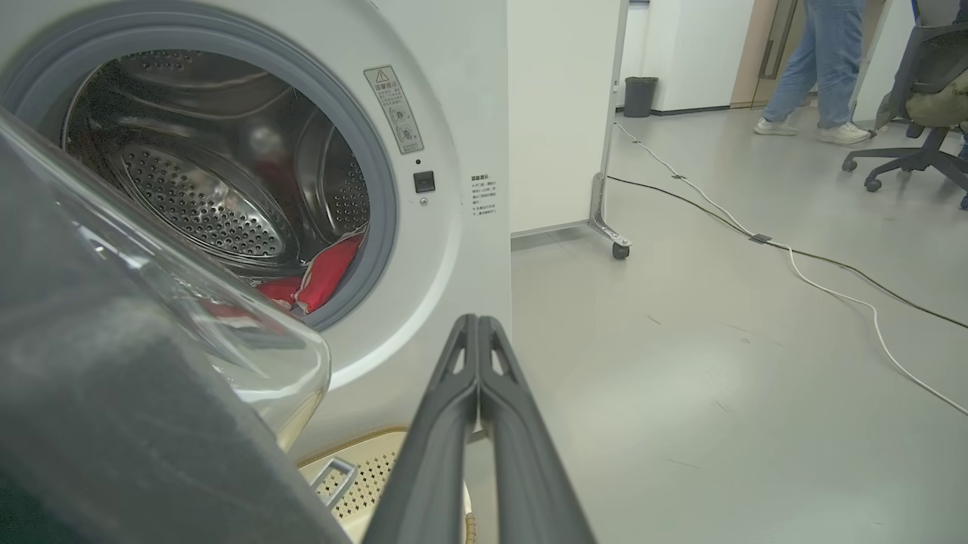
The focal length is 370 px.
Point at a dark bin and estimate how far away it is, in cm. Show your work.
Location: (641, 94)
Opposite edges: (639, 117), (641, 77)
Size in the image = √((641 − 639)² + (117 − 77)²) = 40 px
Physical size ≈ 29.5 cm
Distance from the camera = focal length × physical size / size in the image = 370 × 29.5 / 40 = 272.9 cm
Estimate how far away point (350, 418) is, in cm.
49.1
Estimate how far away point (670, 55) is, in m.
2.751
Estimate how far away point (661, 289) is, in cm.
100.7
